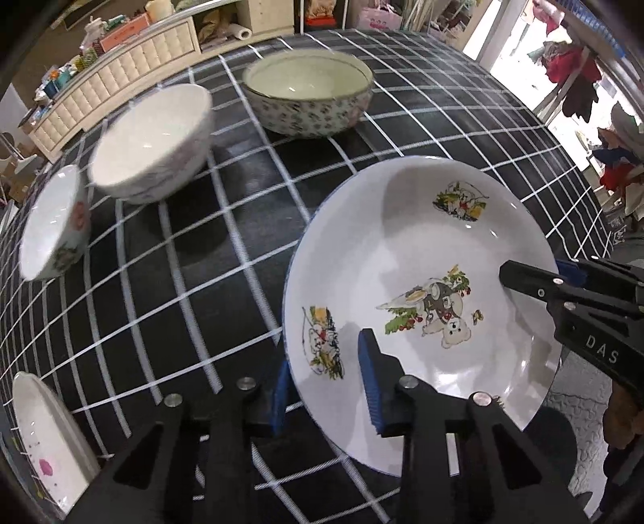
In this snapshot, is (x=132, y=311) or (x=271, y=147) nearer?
(x=132, y=311)

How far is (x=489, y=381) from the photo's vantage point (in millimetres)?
117

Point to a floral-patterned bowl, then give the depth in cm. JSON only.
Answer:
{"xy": [308, 100], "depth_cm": 13.1}

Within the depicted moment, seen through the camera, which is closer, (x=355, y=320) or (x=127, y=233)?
(x=355, y=320)

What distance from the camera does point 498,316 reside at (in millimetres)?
130

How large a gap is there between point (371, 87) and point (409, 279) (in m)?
0.14

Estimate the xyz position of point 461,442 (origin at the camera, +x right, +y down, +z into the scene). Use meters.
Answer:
(0.048, 0.060, 0.061)

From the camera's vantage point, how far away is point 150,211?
0.16m

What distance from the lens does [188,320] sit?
0.14 m

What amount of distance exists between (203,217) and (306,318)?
0.12 metres

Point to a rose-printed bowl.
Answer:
(54, 223)

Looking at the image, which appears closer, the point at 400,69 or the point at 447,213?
the point at 447,213

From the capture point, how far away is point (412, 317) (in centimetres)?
12.8

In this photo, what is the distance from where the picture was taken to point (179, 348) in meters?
0.14

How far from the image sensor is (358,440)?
89 millimetres

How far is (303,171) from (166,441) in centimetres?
18.5

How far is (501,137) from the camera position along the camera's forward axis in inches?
8.66

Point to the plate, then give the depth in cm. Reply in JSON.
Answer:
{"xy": [418, 282], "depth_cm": 13.4}

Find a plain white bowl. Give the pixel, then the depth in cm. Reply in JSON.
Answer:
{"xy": [153, 141], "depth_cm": 16.0}

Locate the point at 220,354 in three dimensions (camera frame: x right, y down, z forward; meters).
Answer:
(-0.066, 0.052, 0.139)

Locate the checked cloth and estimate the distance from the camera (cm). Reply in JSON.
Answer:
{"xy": [225, 225], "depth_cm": 16.4}

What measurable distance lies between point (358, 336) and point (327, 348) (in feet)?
0.06
